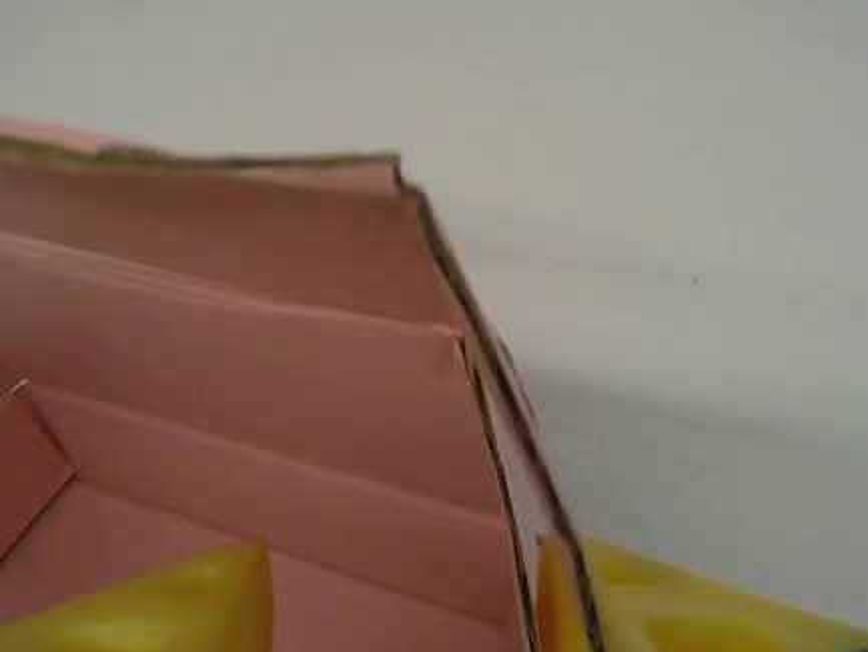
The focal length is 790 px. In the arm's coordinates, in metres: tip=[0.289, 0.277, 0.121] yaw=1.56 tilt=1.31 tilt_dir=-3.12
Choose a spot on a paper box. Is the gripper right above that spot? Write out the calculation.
Paper box: pixel (155, 434)
Going straight down, the gripper lands: below the picture
Error right in the picture ≈ -0.060 m
Error up in the picture ≈ 0.060 m
Picture right, in the arm's axes = (cos(yaw), sin(yaw)) = (cos(1.56), sin(1.56)) = (0.011, 1.000)
Picture up, in the arm's axes = (-sin(yaw), cos(yaw)) = (-1.000, 0.011)
Move = error right · picture right + error up · picture up = -0.060 · (0.011, 1.000) + 0.060 · (-1.000, 0.011) = (-0.061, -0.059) m
Goal = tip + move = (0.289, 0.277) + (-0.061, -0.059) = (0.228, 0.218) m
Length of the move = √((-0.061)² + (-0.059)²) = 0.085 m
Lined up (within 0.02 m)? 0.085 ≥ 0.02, so no
